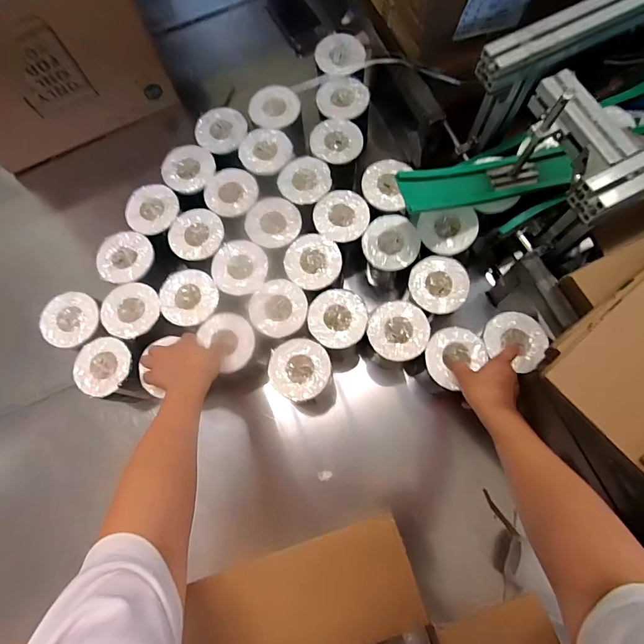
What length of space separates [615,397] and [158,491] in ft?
2.013

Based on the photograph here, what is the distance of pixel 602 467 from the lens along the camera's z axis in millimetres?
629

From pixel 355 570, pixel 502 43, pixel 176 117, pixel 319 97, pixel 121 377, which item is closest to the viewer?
pixel 355 570

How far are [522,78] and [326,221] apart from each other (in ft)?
1.110

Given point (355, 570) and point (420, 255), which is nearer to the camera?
point (355, 570)

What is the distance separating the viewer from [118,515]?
1.075ft

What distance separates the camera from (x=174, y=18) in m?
0.906

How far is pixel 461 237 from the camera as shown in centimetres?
63.8

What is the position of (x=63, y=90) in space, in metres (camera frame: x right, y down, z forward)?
(-0.476, -0.426, 0.749)

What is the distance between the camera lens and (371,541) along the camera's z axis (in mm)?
358

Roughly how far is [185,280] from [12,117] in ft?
1.603

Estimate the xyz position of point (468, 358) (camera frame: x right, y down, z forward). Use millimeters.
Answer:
(220, 55, 610)

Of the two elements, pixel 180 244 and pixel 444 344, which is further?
pixel 180 244

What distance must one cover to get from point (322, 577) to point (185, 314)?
43.2 centimetres

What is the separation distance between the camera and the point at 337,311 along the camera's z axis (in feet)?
2.083

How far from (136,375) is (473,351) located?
20.24 inches

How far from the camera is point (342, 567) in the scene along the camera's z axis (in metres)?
0.360

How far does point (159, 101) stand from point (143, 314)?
50.6cm

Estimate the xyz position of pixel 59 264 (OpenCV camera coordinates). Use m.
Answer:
(-0.597, -0.131, 0.926)

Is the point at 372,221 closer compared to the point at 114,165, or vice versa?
the point at 372,221

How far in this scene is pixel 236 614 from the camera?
35.1 centimetres

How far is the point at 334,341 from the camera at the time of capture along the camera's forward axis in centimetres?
62.1

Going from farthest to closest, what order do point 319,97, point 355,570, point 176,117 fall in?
point 176,117
point 319,97
point 355,570
